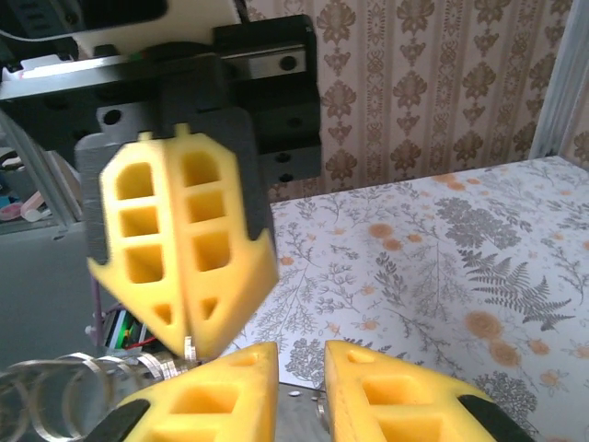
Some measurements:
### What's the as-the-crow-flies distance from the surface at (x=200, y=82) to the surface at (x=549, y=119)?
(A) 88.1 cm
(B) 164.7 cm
A

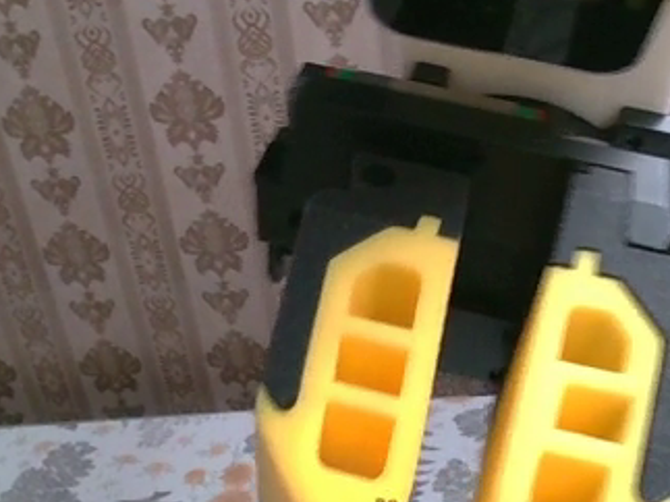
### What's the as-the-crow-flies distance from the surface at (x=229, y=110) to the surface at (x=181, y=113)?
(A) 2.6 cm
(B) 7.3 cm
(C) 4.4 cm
C

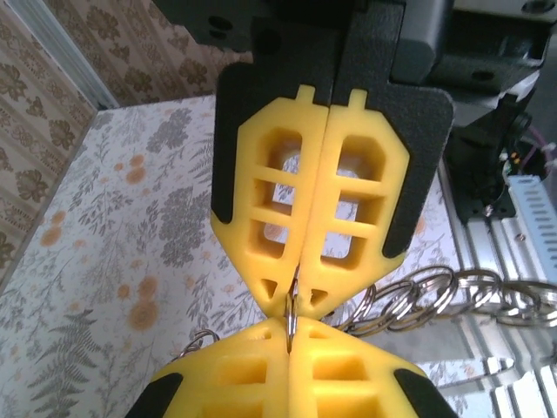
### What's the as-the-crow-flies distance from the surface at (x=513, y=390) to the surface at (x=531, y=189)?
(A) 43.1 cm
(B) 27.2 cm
B

